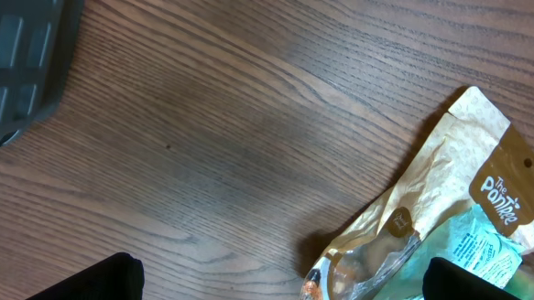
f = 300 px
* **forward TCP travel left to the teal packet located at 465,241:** 3 inches
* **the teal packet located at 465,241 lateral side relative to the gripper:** Right
